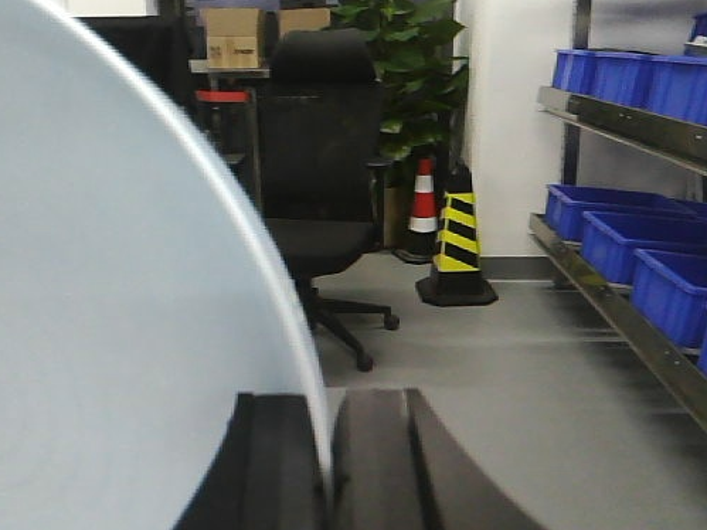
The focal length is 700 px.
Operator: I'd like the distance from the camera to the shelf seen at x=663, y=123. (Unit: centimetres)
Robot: approx. 180.4cm
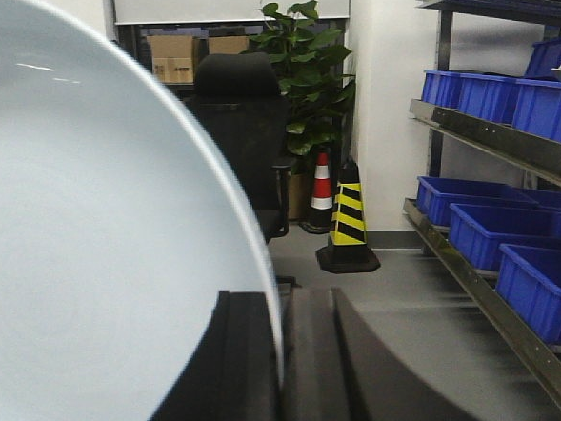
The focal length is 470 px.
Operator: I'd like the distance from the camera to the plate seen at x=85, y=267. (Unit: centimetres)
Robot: approx. 14.3cm
